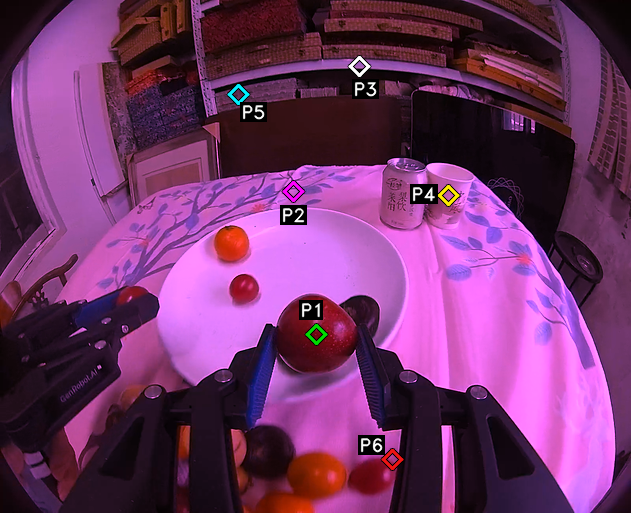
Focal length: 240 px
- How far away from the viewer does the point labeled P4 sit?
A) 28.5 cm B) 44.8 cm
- A
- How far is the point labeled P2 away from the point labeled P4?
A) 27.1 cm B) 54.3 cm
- A
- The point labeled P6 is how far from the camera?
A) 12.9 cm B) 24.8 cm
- A
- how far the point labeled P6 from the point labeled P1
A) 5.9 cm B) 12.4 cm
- B
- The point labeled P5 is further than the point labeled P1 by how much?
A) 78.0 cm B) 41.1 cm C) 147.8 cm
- A
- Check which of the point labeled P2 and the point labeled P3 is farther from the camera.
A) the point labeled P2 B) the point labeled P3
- B
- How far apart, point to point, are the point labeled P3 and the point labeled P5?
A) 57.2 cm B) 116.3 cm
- A
